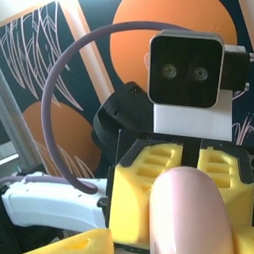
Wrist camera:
[request] Please tell me the depth of pixel (x=32, y=191) as seen from the camera.
(A) 88.6 centimeters
(B) 41.0 centimeters
[reply] B
[request] Does pixel (x=43, y=29) sit beyond the 100 centimeters mark from the camera?
(A) No
(B) Yes
[reply] A
[request] Estimate the camera's range to pixel (x=139, y=140).
(A) 17.8 centimeters
(B) 10.3 centimeters
[reply] A
[request] Find the distance between pixel (x=32, y=226) and the camera.
(A) 31.4 centimeters
(B) 45.5 centimeters
[reply] B
[request] For my depth test, please say which of pixel (x=84, y=246) and pixel (x=116, y=224) is the farther object.
(A) pixel (x=116, y=224)
(B) pixel (x=84, y=246)
[reply] A
[request] Straight-line distance, pixel (x=32, y=226) to pixel (x=43, y=29)?
(A) 25.6 centimeters
(B) 14.4 centimeters
(C) 45.5 centimeters
[reply] C
[request] Can you tell how far pixel (x=193, y=91) is from the camera?
(A) 6.9 centimeters
(B) 17.8 centimeters
(C) 11.1 centimeters
[reply] B
[request] Now find how far pixel (x=116, y=224) is from pixel (x=139, y=140).
(A) 9.9 centimeters
(B) 6.4 centimeters
(C) 23.6 centimeters
(D) 15.3 centimeters
[reply] B
